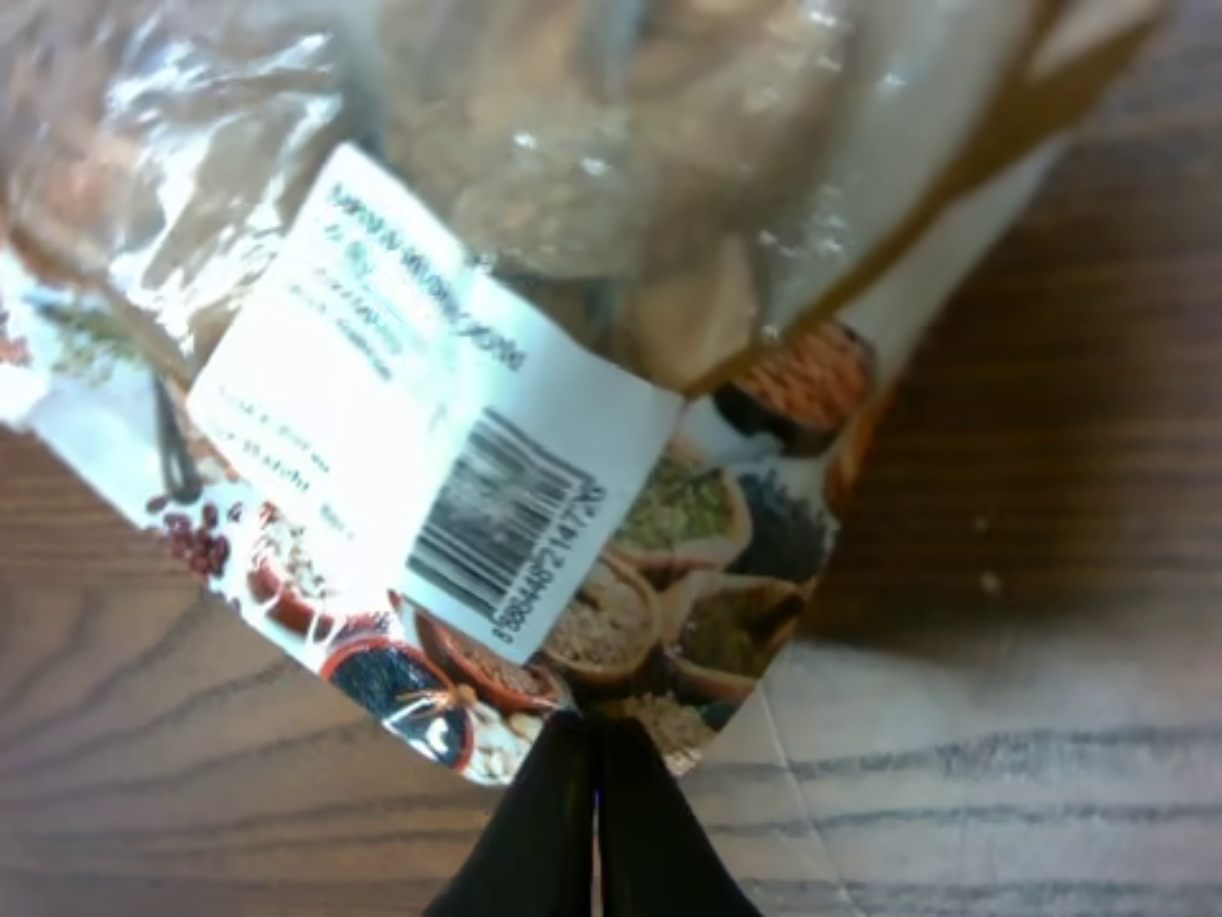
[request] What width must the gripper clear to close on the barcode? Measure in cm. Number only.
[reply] 1.1
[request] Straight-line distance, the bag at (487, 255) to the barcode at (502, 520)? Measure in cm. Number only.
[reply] 2.6
